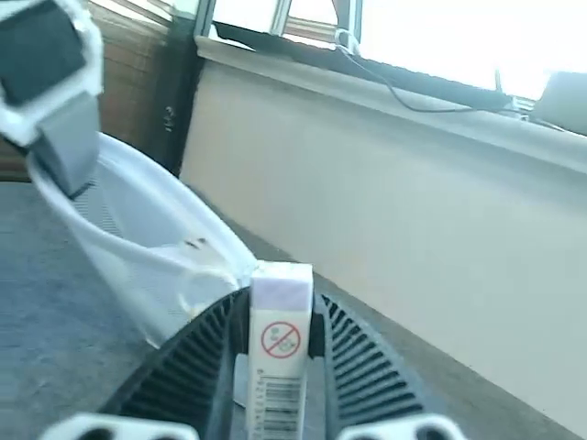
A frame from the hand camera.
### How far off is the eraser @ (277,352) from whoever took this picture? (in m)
about 0.115 meters

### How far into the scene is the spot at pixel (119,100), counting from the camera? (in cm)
about 68.4 centimeters

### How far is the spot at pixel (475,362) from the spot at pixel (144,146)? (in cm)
about 63.1 centimeters

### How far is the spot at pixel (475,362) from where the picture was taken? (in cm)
about 49.1 centimeters

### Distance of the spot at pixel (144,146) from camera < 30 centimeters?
nope

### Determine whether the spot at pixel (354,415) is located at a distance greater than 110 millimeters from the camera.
nope

